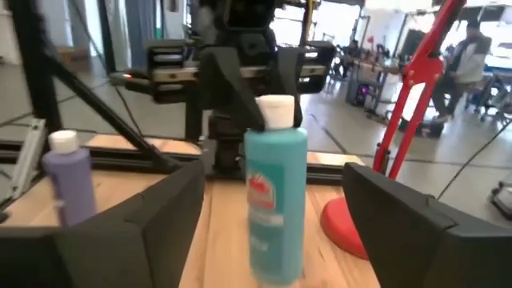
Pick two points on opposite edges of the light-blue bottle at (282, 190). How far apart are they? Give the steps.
Physical size: about 4.5 cm
Edges: (248, 190), (305, 190)
Apparent size = 305 - 248 = 57 px
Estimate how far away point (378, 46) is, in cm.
472.6
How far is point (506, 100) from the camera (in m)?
4.246
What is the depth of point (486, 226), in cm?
6.1
